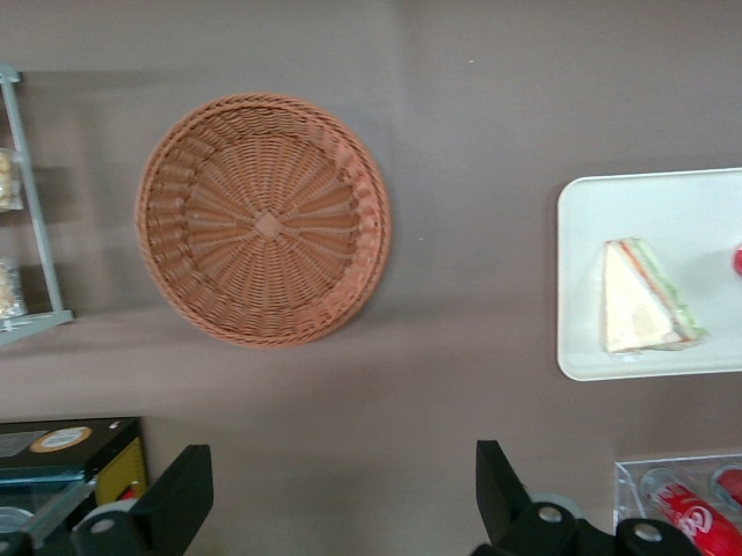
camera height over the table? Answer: 58.0 cm
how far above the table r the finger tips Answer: 42.7 cm
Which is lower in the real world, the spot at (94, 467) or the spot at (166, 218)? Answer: The spot at (166, 218)
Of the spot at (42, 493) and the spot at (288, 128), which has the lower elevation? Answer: The spot at (288, 128)
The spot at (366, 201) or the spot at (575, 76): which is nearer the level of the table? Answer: The spot at (575, 76)
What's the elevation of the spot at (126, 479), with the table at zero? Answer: 6.1 cm
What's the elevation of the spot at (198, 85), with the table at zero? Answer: 0.0 cm
